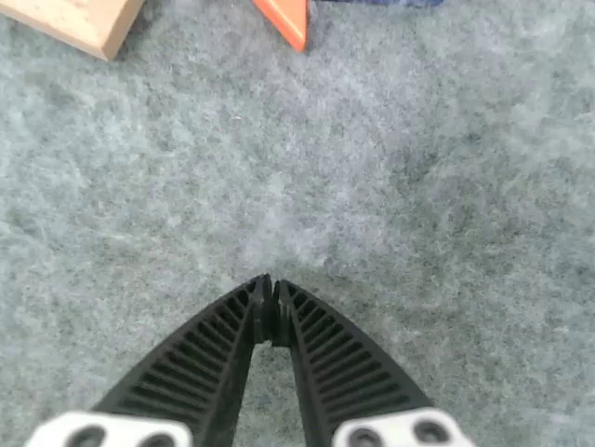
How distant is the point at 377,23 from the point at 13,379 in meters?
0.157

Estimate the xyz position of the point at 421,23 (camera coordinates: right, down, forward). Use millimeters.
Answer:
(39, -69, 145)

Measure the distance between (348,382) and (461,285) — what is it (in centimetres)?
6.8

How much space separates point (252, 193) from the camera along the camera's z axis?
0.433ft

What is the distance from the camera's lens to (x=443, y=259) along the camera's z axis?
0.140 m

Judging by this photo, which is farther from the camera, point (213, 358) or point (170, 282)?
point (170, 282)

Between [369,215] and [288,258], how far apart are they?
30mm

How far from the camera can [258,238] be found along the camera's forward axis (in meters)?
0.131

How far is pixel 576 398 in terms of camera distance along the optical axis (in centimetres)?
14.4

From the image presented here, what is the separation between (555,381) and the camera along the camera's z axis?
14.3 cm

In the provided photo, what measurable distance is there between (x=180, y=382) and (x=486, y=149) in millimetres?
120

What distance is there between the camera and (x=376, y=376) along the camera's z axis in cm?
8.8

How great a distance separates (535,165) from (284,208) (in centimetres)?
9.0

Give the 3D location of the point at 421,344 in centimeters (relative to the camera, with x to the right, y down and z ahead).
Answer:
(3.7, 3.9, 13.6)

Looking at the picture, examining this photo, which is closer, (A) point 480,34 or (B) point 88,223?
(B) point 88,223

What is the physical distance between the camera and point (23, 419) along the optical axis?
11.8cm

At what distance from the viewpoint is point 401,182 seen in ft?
0.459

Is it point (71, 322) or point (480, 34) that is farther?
point (480, 34)

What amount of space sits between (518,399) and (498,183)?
0.238ft

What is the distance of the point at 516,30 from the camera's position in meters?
0.149

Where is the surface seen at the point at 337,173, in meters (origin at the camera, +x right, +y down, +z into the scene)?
(0.010, -0.016, 0.137)

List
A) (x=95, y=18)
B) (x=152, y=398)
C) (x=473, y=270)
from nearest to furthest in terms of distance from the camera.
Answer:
1. (x=152, y=398)
2. (x=95, y=18)
3. (x=473, y=270)

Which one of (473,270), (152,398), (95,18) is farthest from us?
(473,270)
